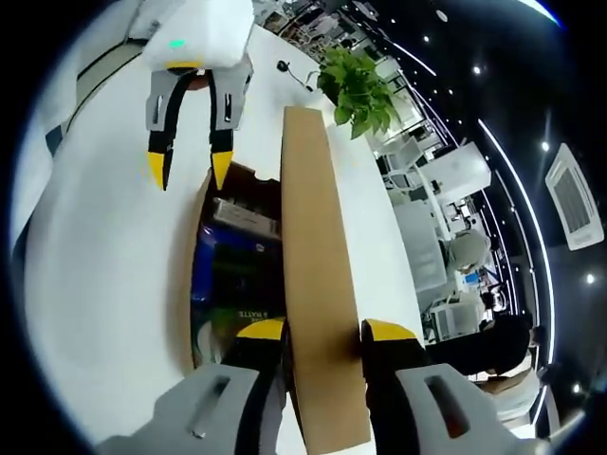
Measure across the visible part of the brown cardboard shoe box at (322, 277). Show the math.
Physical size ≈ 3.9 cm
Edges: (285, 283), (350, 273)
Size in pixels = √((350 − 285)² + (283 − 273)²) = 66 px
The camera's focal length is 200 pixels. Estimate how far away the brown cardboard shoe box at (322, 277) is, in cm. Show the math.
Depth = focal length × physical size / size in pixels = 200 × 3.9 / 66 = 11.8 cm
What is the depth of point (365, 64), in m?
0.43
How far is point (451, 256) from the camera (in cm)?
186.9
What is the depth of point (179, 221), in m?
0.25
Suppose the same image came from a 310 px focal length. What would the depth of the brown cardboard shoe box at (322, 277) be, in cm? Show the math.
Depth = focal length × physical size / size in pixels = 310 × 3.9 / 66 = 18.3 cm
